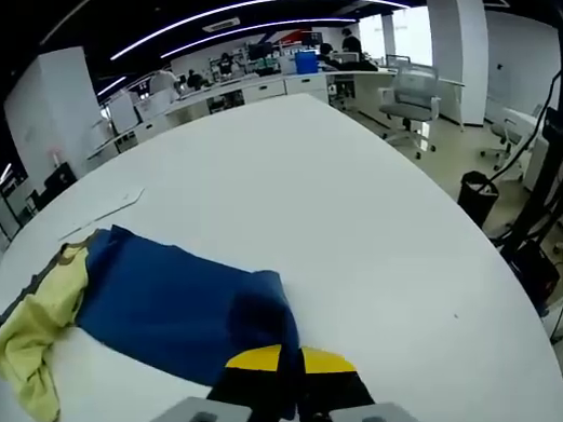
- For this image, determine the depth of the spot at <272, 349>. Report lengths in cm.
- Relative to the camera, the spot at <272, 349> sits at a depth of 9.5 cm.
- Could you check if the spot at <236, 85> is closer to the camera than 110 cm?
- no
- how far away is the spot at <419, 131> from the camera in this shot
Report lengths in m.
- The camera is separated from the spot at <419, 131> by 2.243 m.
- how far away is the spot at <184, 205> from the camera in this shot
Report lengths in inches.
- The z-distance from the camera to the spot at <184, 205> is 11.6 in.
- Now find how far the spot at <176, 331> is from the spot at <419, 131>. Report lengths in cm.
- The spot at <419, 131> and the spot at <176, 331> are 291.6 cm apart.
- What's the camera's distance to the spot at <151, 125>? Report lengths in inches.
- The camera is separated from the spot at <151, 125> by 74.0 in.
